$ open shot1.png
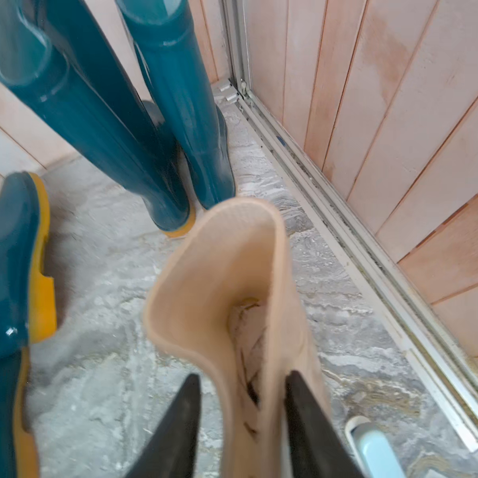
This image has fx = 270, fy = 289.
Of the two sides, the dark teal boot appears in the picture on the left.
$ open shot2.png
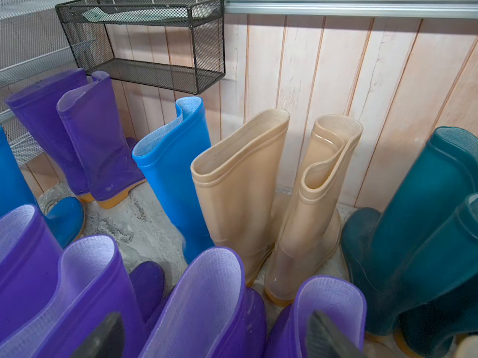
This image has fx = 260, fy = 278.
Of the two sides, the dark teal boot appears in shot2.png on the right.
